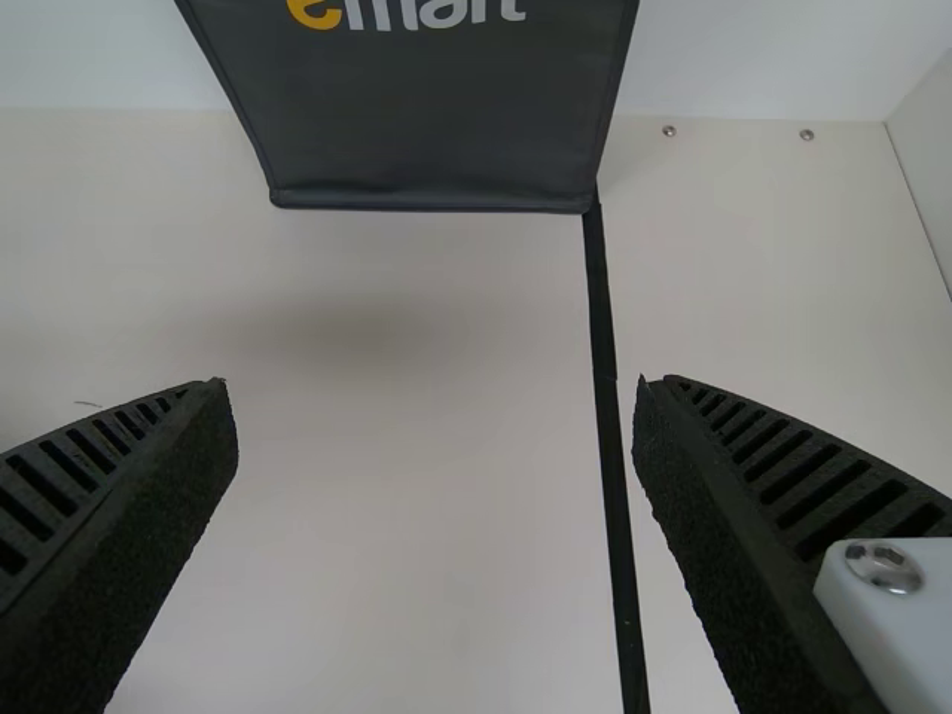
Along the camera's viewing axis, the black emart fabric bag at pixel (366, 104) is 43.3 cm out.
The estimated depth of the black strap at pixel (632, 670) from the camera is 38.2 cm.
